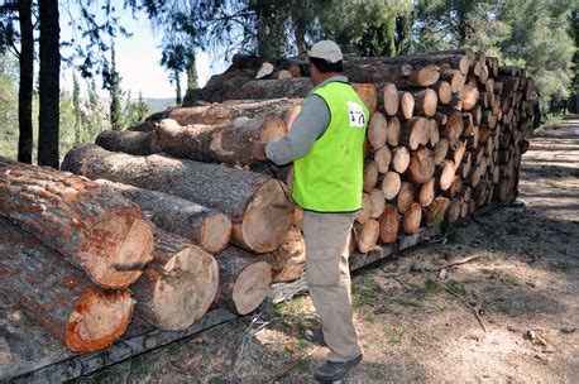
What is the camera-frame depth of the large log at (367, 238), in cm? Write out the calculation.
Edges: (367, 219), (367, 252)
Real span across the view ≈ 33.6 cm
Span in pixels = 252 - 219 = 33 px
Focal length ≈ 470 px
Depth = focal length × real span / span in pixels = 470 × 33.6 / 33 = 478.5 cm
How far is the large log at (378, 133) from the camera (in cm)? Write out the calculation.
Edges: (378, 111), (375, 149)
Real span across the view ≈ 38.7 cm
Span in pixels = √((378 - 375)² + (149 - 111)²) = 38 px
Depth = focal length × real span / span in pixels = 470 × 38.7 / 38 = 478.7 cm
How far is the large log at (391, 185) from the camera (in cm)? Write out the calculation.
Edges: (390, 171), (390, 200)
Real span across the view ≈ 30.6 cm
Span in pixels = 200 - 171 = 29 px
Depth = focal length × real span / span in pixels = 470 × 30.6 / 29 = 495.9 cm
